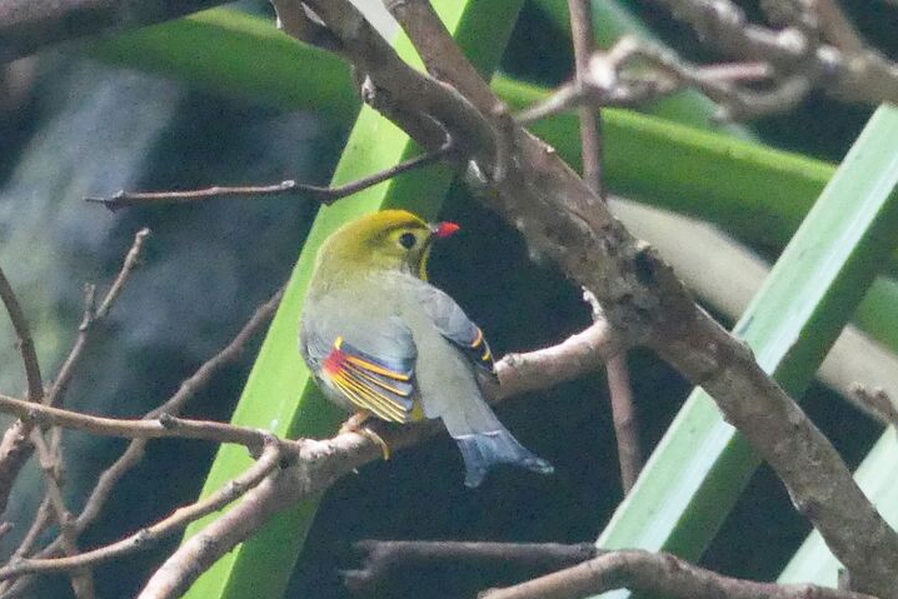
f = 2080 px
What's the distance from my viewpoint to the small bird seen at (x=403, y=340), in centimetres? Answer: The small bird seen at (x=403, y=340) sits about 88.5 cm away.
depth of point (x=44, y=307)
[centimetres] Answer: Depth: 111.5 cm.
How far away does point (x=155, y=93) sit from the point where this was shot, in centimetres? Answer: About 116.4 cm.
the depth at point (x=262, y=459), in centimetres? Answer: Around 63.3 cm.
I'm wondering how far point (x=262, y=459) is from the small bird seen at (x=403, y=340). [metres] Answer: Just about 0.259 m.
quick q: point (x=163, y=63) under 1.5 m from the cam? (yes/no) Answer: yes
